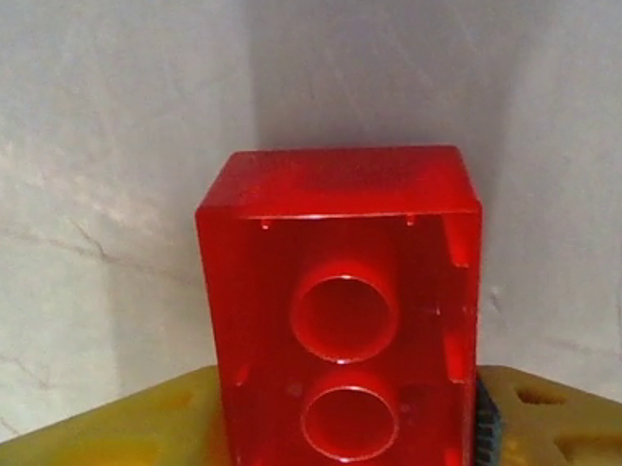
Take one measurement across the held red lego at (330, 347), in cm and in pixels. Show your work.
True size: about 3.2 cm
Edge pixels: (216, 347), (475, 347)
Apparent size = 475 - 216 = 259 px
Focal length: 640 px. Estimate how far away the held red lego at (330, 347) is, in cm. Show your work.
Depth = focal length * true size / apparent size = 640 * 3.2 / 259 = 7.9 cm
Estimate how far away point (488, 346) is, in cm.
10.6
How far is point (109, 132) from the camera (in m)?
0.09
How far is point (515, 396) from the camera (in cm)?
7.9
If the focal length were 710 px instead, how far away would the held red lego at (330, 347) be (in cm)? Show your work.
Depth = focal length * true size / apparent size = 710 * 3.2 / 259 = 8.8 cm
